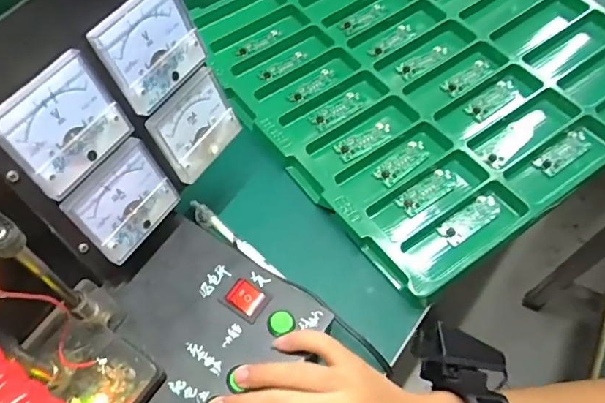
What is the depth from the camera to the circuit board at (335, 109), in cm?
47.4
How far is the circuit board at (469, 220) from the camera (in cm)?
40.9
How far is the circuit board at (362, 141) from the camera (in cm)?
45.3
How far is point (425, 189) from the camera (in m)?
0.42
